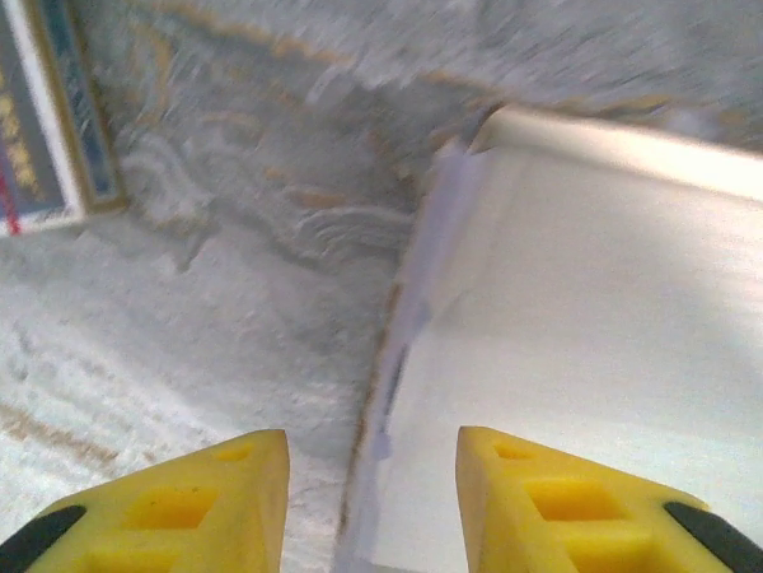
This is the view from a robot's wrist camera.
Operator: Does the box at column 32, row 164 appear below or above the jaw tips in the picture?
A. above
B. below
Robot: A. above
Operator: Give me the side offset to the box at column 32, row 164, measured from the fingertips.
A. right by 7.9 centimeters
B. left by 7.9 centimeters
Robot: B. left by 7.9 centimeters
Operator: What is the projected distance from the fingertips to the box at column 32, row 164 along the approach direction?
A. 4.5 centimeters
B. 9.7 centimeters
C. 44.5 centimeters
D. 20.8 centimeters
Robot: A. 4.5 centimeters
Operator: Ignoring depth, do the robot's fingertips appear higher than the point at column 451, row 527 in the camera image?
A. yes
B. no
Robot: A. yes
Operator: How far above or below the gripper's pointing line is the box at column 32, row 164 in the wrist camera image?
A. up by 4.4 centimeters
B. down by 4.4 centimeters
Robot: A. up by 4.4 centimeters
